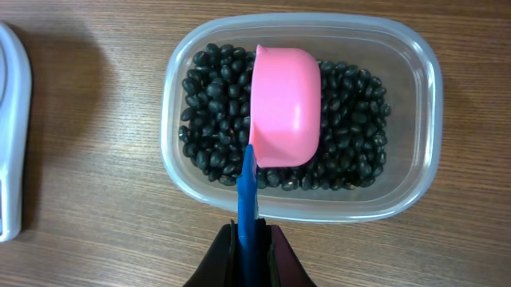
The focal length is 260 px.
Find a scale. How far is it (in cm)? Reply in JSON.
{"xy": [14, 64], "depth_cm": 23.7}
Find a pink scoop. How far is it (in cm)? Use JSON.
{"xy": [286, 78], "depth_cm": 13.0}
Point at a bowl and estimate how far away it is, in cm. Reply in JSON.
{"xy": [371, 42], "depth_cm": 15.4}
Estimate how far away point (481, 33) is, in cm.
20.4
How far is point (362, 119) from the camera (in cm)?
18.4
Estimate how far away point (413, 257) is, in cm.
20.3
